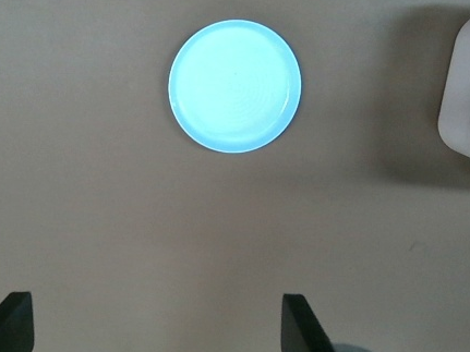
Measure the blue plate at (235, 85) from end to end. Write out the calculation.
Actual span ≈ 18.4 cm
Edges: (235, 20), (235, 152)
Apparent span = 152 - 20 = 132 px
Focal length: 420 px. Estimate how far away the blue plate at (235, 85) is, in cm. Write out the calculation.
Depth = focal length · actual span / apparent span = 420 · 18.4 / 132 = 58.5 cm
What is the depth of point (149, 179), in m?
0.647
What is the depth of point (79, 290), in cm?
69.4
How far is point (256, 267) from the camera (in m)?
0.672
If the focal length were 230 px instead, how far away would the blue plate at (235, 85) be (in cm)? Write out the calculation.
Depth = focal length · actual span / apparent span = 230 · 18.4 / 132 = 32.1 cm
